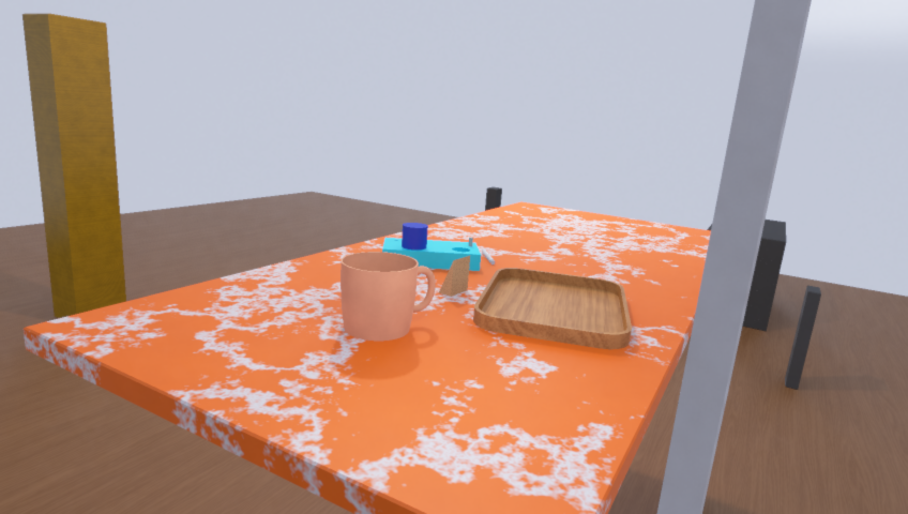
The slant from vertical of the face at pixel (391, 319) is 6°.
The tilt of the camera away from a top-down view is 76°.
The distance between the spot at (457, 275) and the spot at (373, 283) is 24 cm.
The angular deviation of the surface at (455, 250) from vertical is 85°.
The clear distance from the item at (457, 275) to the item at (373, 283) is 11 cm.
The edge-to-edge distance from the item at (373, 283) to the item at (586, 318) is 6 cm.
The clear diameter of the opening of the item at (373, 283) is 9 cm.
